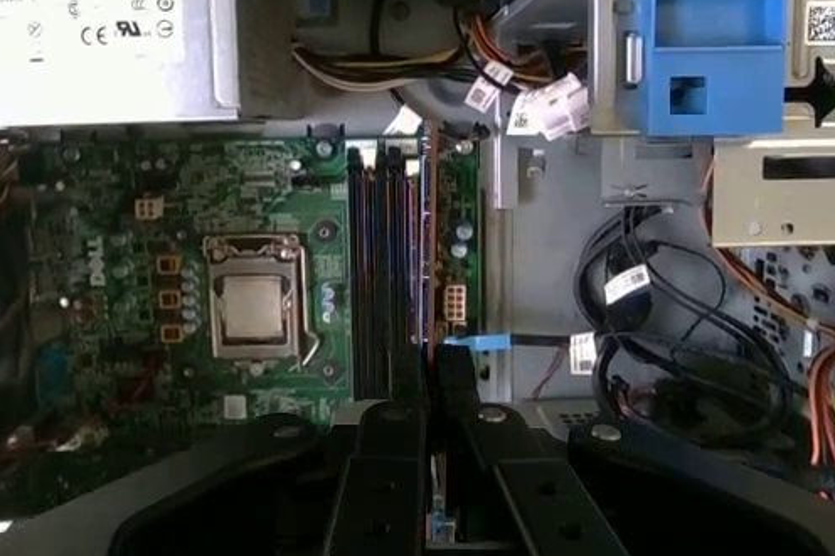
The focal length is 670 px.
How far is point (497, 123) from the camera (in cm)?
35.1
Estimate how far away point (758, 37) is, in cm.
19.2
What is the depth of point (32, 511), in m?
0.294
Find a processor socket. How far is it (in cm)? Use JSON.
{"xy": [260, 307], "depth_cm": 34.9}
